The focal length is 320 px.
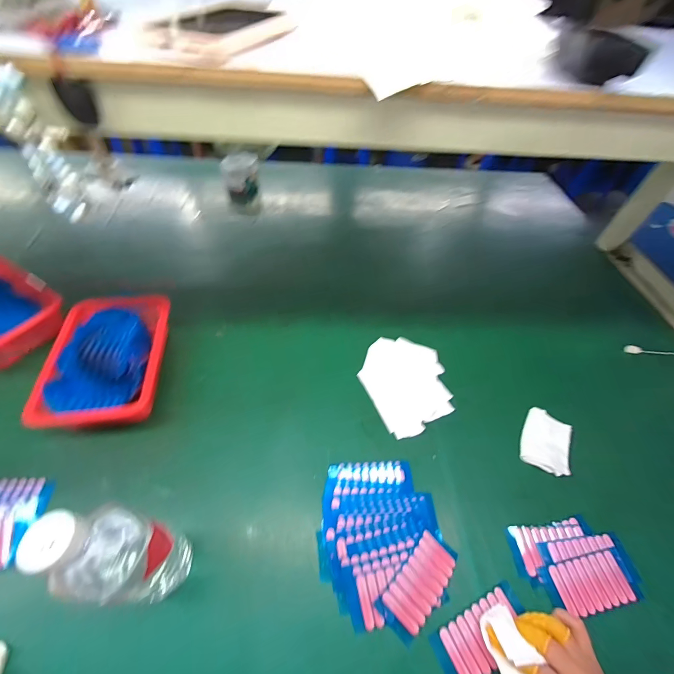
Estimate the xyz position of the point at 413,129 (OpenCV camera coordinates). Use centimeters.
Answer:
(6.5, -17.7, 27.4)

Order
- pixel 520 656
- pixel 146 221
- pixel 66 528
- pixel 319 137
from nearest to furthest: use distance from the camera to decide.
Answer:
1. pixel 66 528
2. pixel 319 137
3. pixel 520 656
4. pixel 146 221

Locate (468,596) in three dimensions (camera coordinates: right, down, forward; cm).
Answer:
(15.6, 30.8, 38.1)

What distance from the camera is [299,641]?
36.0 cm

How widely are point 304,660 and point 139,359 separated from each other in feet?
1.448

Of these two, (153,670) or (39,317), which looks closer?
(153,670)

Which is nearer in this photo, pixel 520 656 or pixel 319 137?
pixel 319 137

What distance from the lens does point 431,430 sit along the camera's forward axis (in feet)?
1.654

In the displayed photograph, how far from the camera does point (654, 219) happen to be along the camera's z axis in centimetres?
103.3

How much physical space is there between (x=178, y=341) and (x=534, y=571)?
2.018 feet

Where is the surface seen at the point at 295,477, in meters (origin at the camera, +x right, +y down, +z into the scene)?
(-0.059, 0.200, 0.456)

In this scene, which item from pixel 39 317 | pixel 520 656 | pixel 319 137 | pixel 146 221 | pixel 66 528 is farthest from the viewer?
pixel 146 221

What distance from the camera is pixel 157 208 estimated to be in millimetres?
847

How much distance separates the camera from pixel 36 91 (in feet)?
0.759

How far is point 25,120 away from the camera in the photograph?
24.3 cm

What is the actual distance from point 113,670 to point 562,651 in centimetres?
45.9

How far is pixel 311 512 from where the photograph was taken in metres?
0.427

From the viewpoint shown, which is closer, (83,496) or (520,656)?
(520,656)

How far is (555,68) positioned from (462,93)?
0.486 feet

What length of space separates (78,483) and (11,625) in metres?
0.142

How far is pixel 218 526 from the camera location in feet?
1.374

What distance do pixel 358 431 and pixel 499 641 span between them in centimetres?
27.5

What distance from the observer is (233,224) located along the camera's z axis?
801 millimetres
